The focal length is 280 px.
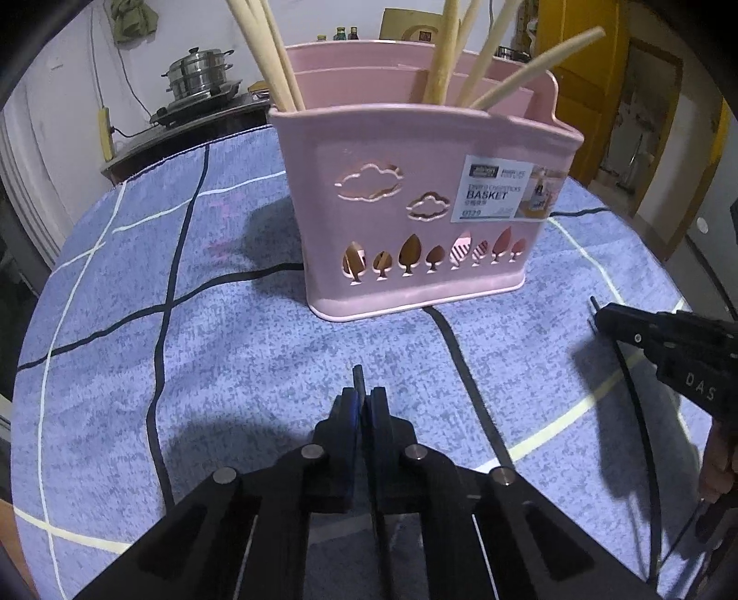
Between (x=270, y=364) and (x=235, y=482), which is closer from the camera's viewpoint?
(x=235, y=482)

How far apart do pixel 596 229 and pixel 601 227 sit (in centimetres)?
1.5

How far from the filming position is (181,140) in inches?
30.40

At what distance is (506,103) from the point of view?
108 millimetres

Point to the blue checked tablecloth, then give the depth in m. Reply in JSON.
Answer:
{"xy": [230, 346], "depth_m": 0.143}

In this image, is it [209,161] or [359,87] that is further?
[209,161]

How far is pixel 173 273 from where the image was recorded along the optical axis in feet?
0.584

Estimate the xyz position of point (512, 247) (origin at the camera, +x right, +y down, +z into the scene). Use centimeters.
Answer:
(8.5, -4.4, 14.5)

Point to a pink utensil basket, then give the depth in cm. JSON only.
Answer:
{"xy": [415, 216], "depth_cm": 11.5}

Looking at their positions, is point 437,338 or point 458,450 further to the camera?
point 437,338

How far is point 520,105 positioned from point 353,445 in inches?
7.53

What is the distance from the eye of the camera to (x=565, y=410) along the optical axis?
0.122 metres

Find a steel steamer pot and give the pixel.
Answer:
(199, 74)

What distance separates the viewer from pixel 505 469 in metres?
0.065

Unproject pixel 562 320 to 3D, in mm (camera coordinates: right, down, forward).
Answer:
(128, -2, 154)

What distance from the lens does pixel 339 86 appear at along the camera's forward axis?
9.4 cm

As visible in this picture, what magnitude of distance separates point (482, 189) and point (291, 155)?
81mm

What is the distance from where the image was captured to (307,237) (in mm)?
119

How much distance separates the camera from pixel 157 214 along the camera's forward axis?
23.3cm

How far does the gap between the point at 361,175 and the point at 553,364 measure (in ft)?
0.463
